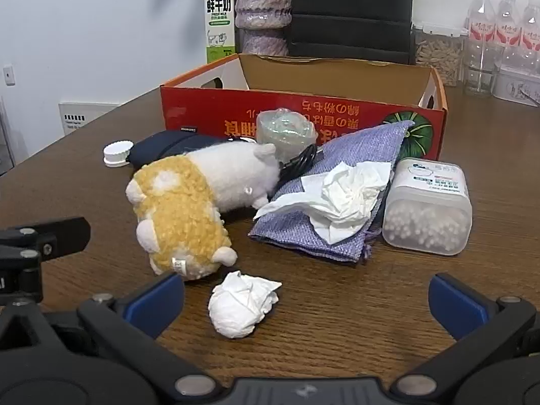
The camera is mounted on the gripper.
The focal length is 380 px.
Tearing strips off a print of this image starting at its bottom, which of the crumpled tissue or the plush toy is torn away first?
the crumpled tissue
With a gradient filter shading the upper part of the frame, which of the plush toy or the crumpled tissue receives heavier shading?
the plush toy
